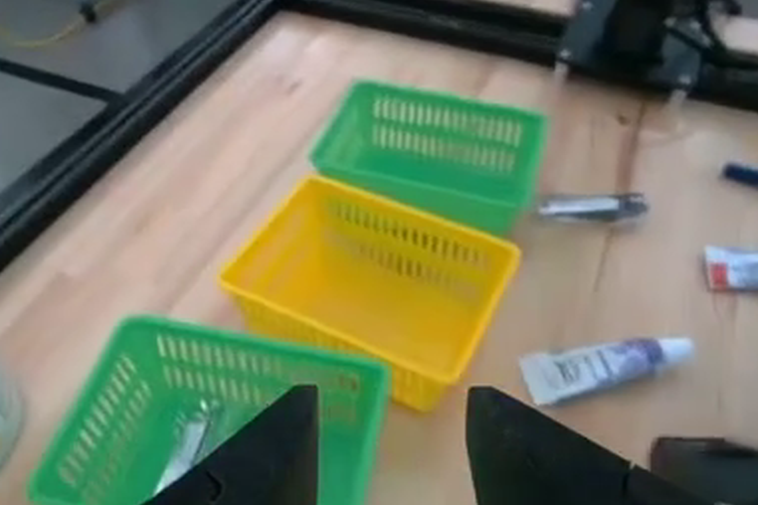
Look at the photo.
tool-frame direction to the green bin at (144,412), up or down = Down.
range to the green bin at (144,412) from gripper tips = 29.2 centimeters.
